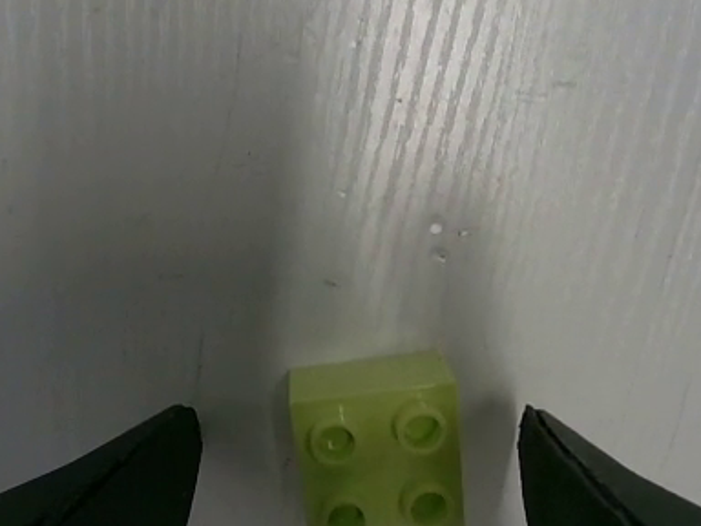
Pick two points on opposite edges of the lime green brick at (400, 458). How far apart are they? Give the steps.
Physical size ≈ 3.1 cm
Opposite edges: (300, 473), (461, 450)
Apparent size = √((461 − 300)² + (473 − 450)²) = 163 px
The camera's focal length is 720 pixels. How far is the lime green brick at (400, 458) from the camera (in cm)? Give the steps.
Depth = focal length × physical size ÷ apparent size = 720 × 3.1 ÷ 163 = 13.7 cm
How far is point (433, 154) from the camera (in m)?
0.14
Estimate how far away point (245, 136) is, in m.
0.14
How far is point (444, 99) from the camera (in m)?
0.14
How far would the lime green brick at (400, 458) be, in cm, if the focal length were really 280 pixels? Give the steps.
Depth = focal length × physical size ÷ apparent size = 280 × 3.1 ÷ 163 = 5.3 cm
